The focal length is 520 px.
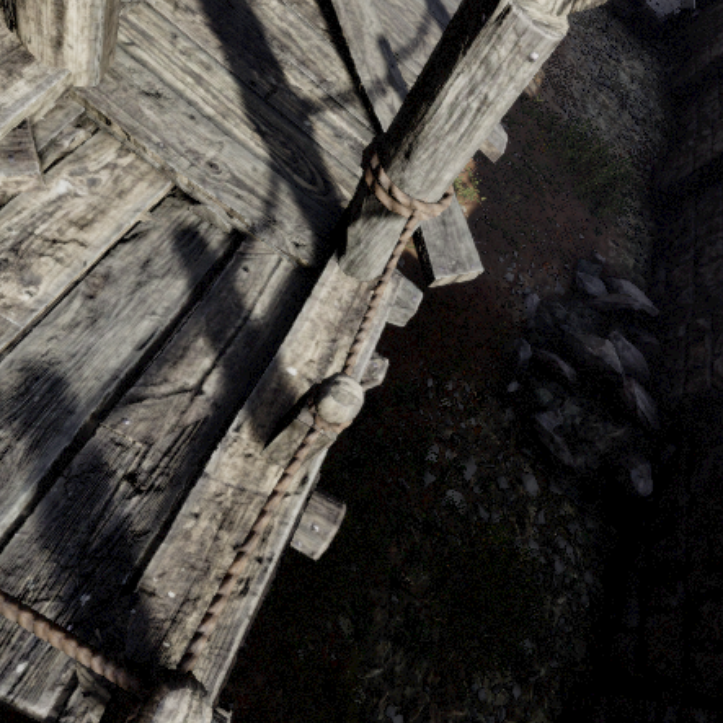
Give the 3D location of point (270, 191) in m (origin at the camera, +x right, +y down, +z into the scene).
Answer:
(-0.57, -1.07, 3.14)

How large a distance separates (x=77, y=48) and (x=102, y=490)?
215 centimetres

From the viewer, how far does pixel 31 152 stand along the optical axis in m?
2.37

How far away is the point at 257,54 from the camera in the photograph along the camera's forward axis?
351 centimetres

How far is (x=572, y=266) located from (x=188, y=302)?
7.17m

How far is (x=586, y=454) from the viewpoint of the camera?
21.9ft

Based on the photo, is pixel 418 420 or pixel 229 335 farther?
pixel 418 420

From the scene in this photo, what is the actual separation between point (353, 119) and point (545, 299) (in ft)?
16.1

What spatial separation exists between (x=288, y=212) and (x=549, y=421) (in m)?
4.55

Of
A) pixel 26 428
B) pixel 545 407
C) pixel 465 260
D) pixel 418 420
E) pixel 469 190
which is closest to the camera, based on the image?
pixel 26 428

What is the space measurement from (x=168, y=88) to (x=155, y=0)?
0.78 meters

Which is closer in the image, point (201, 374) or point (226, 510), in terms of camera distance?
point (226, 510)

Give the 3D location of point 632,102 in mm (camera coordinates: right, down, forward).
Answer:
(6205, -6006, 11804)

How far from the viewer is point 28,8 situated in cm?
222

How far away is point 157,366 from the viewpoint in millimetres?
2540

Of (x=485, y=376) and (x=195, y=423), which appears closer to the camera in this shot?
(x=195, y=423)

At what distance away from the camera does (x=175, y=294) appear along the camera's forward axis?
2.76 metres

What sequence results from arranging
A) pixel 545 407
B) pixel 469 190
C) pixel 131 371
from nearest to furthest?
pixel 131 371, pixel 545 407, pixel 469 190

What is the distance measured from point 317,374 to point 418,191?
3.59 ft

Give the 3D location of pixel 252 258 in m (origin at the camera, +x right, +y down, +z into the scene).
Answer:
(-0.65, -0.62, 3.01)

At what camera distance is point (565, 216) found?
29.0 feet

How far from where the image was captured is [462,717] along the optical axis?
507 cm

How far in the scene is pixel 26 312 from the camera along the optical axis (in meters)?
2.36
